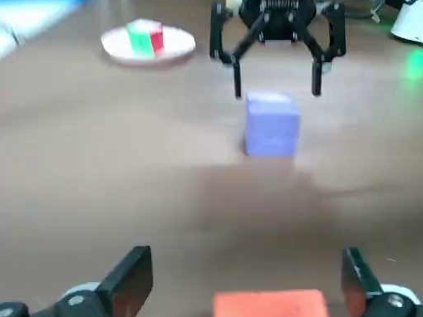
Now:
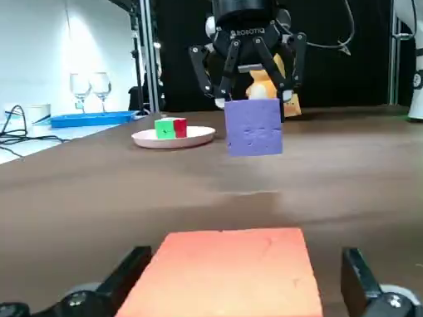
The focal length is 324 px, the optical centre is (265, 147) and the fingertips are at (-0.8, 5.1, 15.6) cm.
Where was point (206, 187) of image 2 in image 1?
[201, 139]
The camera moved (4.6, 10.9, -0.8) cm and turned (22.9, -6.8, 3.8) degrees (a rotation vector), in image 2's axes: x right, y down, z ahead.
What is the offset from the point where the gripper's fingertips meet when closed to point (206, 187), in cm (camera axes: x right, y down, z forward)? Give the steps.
Same point in image 1: (201, 139)
Lens distortion: small
With the camera's turn undone = (201, 139) rotated by (-22.9, 6.8, -3.8) degrees = (241, 277)
Shift in y = 277 − 187 = 90 px
Pixels from centre = 277 − 147 = 130 px
Depth = (focal length × move down − pixels from centre × move ahead) ÷ shift = (324 × 10.9 − 130 × (-0.8)) ÷ 90 = (3531.6 − (-104)) ÷ 90 = 3635.6 ÷ 90 = 40.4 cm
Right of the camera = (x − centre x) × depth ÷ focal length = (206 − 265) × 40.4 ÷ 324 = -7.4 cm
Down from the camera = (y − centre y) × depth ÷ focal length = (187 − 147) × 40.4 ÷ 324 = 5.0 cm
Offset = (right, down, depth) − fingertips = (-7.4, 5.0, 40.4) − (-0.8, 5.1, 15.6) = (-6.6, -0.1, 24.8) cm
Between the fingers? no
